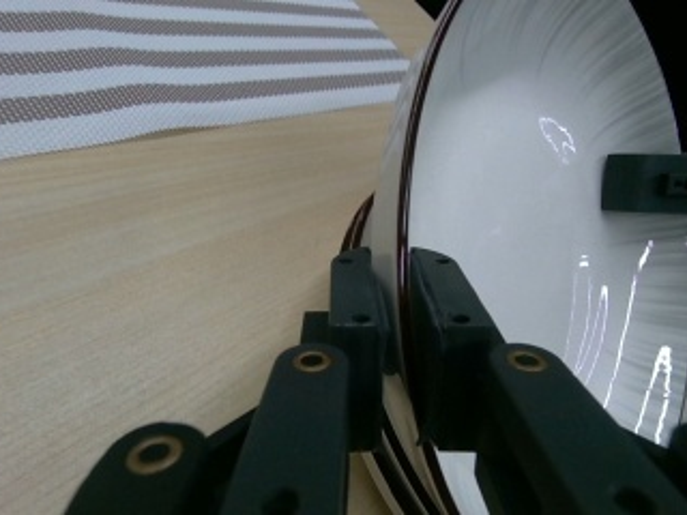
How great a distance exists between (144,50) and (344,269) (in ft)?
0.56

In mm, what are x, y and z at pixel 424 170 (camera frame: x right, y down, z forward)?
(24, -26, 141)

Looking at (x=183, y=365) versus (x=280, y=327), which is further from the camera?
(x=280, y=327)

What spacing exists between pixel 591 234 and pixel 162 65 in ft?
0.66

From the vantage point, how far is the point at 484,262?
0.16 metres

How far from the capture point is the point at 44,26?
0.615 feet

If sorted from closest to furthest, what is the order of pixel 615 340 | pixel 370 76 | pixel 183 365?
1. pixel 183 365
2. pixel 615 340
3. pixel 370 76

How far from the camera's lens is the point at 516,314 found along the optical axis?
16.9cm

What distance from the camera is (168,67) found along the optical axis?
0.21 m

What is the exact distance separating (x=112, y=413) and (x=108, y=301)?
0.110ft

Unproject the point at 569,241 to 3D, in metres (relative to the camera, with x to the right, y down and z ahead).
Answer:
(0.092, -0.007, 0.187)

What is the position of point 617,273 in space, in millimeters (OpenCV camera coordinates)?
(115, 7, 193)

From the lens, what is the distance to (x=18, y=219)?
5.51 inches

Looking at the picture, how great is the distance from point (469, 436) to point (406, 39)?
0.36 meters

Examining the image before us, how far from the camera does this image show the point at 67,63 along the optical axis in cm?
18.3

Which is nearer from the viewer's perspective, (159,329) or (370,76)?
(159,329)

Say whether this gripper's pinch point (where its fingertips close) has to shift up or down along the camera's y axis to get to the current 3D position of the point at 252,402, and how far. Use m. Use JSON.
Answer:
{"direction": "down", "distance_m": 0.037}

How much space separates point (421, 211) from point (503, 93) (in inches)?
2.22

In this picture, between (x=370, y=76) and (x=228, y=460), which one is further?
(x=370, y=76)

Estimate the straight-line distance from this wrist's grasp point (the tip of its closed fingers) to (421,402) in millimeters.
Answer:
36

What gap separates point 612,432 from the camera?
0.05 meters

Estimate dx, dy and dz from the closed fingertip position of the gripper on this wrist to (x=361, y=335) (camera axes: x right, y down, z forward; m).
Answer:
(-0.009, 0.005, -0.036)

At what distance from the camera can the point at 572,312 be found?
182 millimetres

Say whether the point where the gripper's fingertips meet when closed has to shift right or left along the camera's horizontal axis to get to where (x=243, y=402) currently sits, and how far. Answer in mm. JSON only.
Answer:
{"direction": "left", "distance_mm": 42}

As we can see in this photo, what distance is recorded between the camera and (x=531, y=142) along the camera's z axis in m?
0.17

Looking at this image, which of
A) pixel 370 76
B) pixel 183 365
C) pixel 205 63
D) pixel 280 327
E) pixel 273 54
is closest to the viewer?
pixel 183 365
